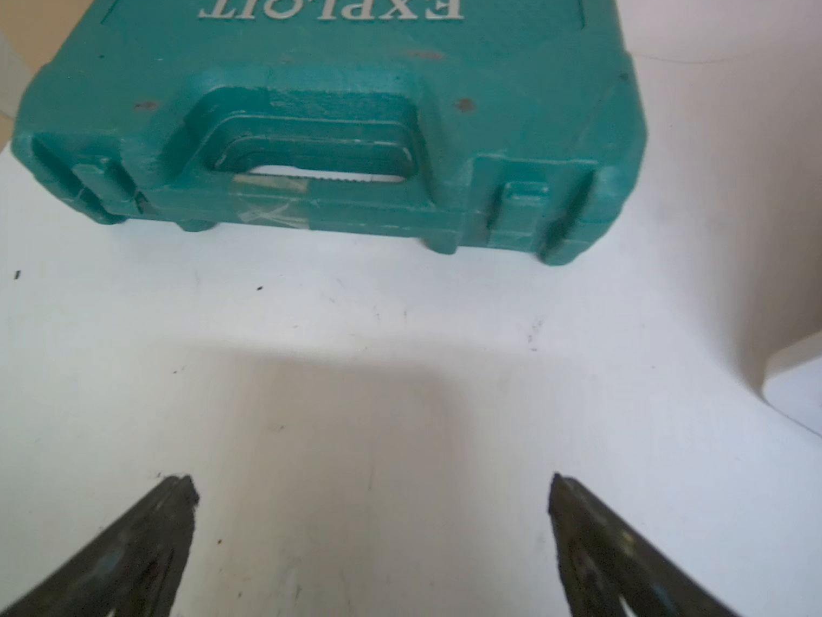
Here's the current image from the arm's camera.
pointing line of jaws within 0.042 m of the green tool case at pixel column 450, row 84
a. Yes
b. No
b. No

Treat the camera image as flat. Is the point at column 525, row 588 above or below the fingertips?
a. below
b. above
a. below

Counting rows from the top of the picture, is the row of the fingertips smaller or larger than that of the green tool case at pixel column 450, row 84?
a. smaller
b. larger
b. larger

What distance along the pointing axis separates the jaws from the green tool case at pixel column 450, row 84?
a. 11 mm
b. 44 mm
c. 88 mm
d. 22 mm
c. 88 mm

